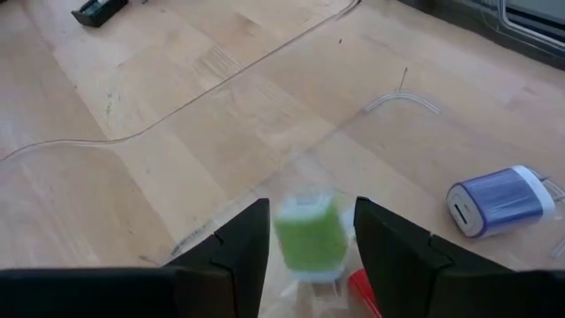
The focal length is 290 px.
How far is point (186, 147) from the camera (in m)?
0.227
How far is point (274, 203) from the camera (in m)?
0.192
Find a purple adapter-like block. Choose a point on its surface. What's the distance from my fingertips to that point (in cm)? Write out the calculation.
Where the fingertips would meet: at (311, 208), depth ≈ 10.9 cm
Purple adapter-like block: at (500, 202), depth ≈ 14.4 cm
Ahead = object depth - fingertip depth = 14.4 - 10.9 = 3.5 cm
Right of the fingertips ≈ 10.0 cm
Down from the fingertips ≈ 0.3 cm
Straight-line distance = √(ahead² + right² + down²) = √(3.5² + 10.0² + 0.3²) = 10.6 cm
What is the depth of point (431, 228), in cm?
17.1
